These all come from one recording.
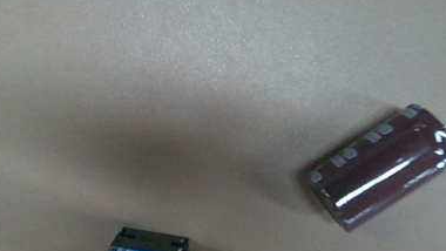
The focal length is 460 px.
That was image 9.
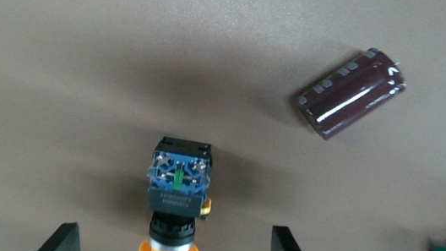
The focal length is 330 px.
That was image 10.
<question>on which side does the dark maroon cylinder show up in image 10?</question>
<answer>right</answer>
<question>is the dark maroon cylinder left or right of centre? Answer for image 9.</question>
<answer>right</answer>
